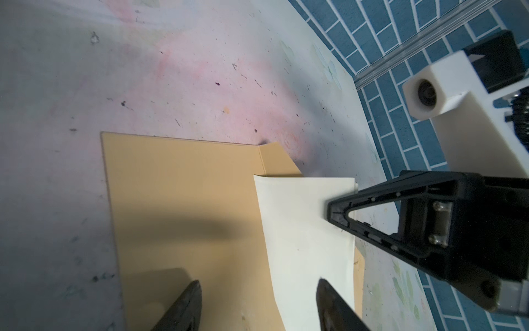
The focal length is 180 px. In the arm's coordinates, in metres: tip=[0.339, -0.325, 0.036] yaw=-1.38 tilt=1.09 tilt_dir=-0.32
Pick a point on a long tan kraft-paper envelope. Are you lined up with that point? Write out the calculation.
Long tan kraft-paper envelope: pixel (186, 216)
Going straight down, the gripper lands at: (227, 286)
Gap right in the picture ≈ -0.030 m
Gap up in the picture ≈ 0.034 m
Picture right, in the arm's axes = (cos(yaw), sin(yaw)) = (cos(-1.38), sin(-1.38)) = (0.190, -0.982)
Picture up, in the arm's axes = (-sin(yaw), cos(yaw)) = (0.982, 0.190)
Move = gap right * picture right + gap up * picture up = -0.030 * (0.190, -0.982) + 0.034 * (0.982, 0.190) = (0.028, 0.036) m
Target = tip + move = (0.339, -0.325) + (0.028, 0.036) = (0.367, -0.289) m
Length of the move = sqrt(0.028^2 + 0.036^2) = 0.046 m
Lined up (within 0.02 m)? 0.046 >= 0.02, so no
